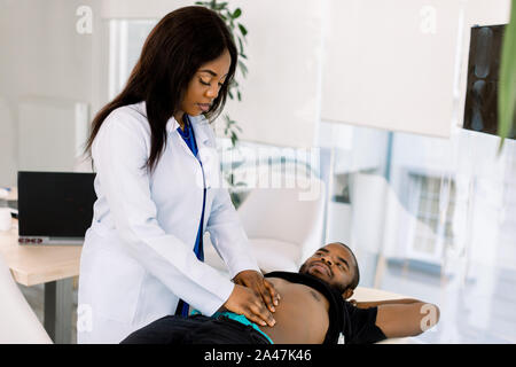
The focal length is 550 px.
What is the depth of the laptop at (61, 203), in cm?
192.4
